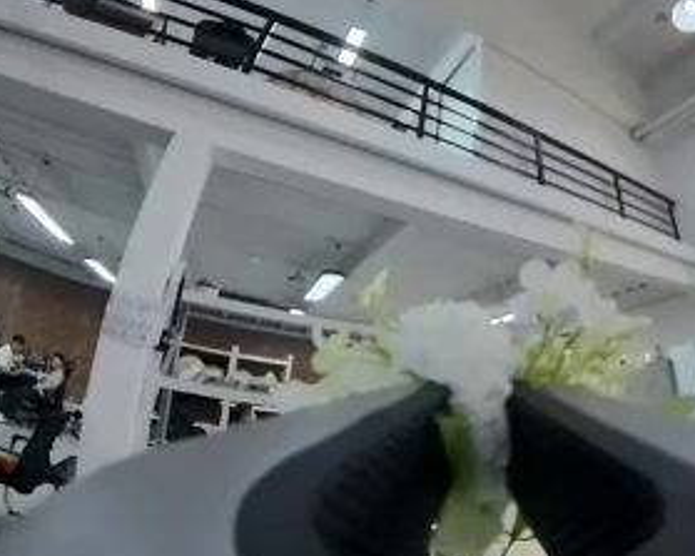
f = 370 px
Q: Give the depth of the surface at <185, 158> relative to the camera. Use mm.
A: 1997 millimetres.
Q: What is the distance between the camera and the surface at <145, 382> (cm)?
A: 179.8 centimetres.
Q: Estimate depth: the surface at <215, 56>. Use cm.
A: 252.4 centimetres.
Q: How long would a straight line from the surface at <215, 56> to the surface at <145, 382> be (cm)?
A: 217.2 centimetres.
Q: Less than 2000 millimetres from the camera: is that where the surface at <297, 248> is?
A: No.
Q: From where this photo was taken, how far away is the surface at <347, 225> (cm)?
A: 342.1 centimetres.
